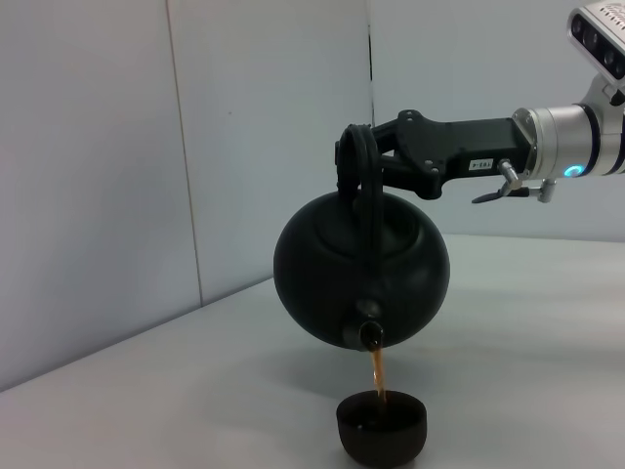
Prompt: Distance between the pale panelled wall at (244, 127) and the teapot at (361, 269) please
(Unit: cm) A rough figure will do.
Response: approximately 39 centimeters

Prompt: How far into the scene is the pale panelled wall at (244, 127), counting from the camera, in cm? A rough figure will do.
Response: approximately 71 centimeters

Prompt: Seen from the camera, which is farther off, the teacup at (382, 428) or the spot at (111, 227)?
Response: the spot at (111, 227)

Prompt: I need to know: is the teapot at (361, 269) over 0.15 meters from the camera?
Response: yep

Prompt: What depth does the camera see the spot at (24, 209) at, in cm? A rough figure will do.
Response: approximately 50 centimeters

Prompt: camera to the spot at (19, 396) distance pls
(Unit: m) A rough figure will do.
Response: approximately 0.48 meters

